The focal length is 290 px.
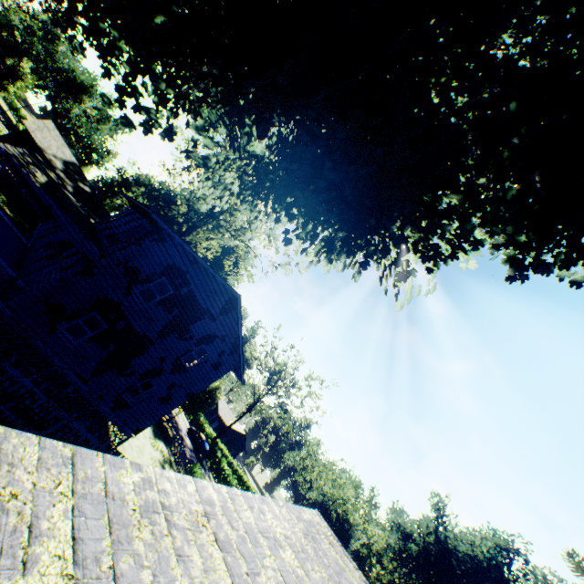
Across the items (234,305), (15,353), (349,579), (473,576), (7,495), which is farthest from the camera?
(473,576)

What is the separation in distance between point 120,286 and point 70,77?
84381 mm

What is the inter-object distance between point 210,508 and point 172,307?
1346 cm

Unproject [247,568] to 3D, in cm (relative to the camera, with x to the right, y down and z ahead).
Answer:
(-54, 338, 356)

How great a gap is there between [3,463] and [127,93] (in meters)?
15.3

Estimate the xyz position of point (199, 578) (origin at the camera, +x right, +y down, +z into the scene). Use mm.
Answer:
(-930, 2883, 2934)

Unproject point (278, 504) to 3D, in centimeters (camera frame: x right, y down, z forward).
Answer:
(-26, 412, 567)

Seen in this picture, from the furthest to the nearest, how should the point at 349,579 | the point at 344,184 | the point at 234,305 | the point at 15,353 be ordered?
the point at 234,305, the point at 15,353, the point at 349,579, the point at 344,184

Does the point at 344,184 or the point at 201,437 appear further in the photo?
the point at 201,437

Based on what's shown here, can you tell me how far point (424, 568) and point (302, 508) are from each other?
6830 centimetres

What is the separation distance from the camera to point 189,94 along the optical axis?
25.3 feet

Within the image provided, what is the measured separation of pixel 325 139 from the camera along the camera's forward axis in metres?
4.98

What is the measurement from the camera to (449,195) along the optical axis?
511 centimetres

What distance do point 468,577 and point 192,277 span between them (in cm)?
6715

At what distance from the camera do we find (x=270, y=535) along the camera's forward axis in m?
4.55

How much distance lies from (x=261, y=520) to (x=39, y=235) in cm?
2705

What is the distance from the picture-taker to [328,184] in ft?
17.6

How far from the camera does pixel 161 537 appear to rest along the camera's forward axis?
9.87 ft

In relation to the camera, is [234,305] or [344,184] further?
[234,305]

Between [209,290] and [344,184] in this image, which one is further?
[209,290]

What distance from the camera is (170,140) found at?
14281 mm

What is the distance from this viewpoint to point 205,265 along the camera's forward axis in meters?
15.9

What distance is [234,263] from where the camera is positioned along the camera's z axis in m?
63.4
